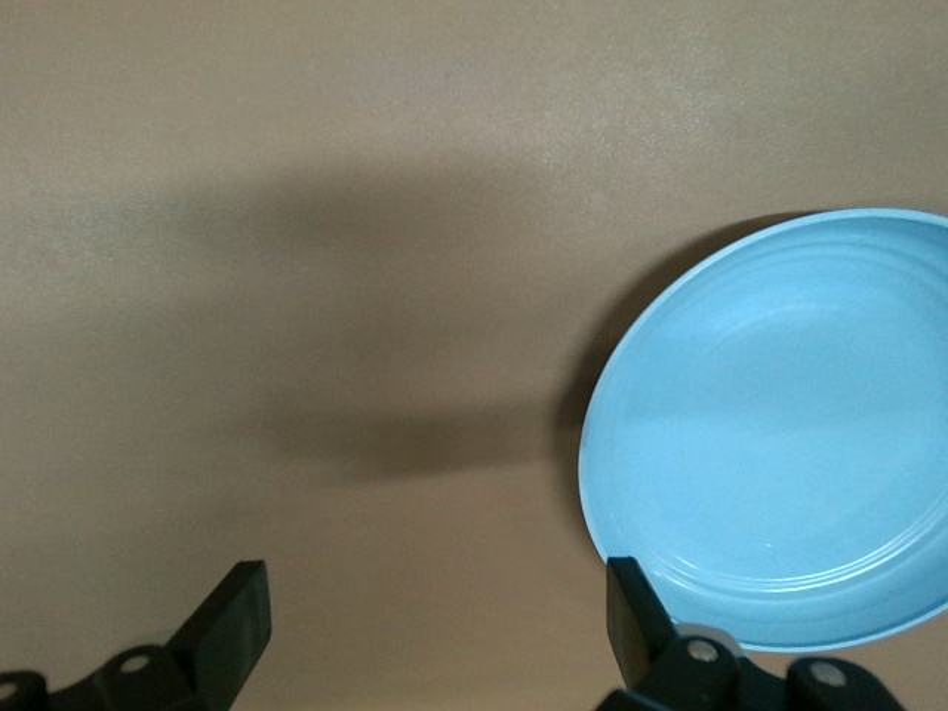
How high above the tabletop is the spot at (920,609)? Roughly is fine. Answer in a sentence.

The spot at (920,609) is 25 mm above the tabletop.

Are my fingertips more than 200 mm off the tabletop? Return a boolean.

False

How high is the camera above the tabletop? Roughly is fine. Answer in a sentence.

The camera is 232 mm above the tabletop.

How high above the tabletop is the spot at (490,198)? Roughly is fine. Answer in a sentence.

The spot at (490,198) is 0 mm above the tabletop.

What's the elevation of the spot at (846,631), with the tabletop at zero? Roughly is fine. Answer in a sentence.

The spot at (846,631) is 23 mm above the tabletop.

